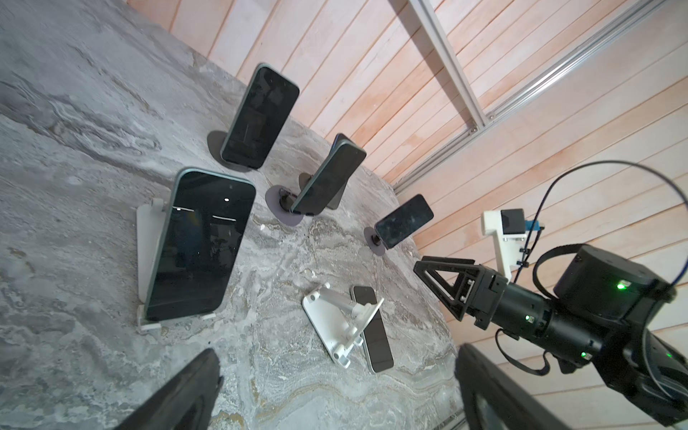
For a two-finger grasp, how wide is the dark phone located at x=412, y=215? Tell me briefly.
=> Close to 6.9 cm.
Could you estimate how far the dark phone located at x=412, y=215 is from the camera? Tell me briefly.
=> Looks like 60.6 cm.
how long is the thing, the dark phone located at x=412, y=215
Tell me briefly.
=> Roughly 14.6 cm.
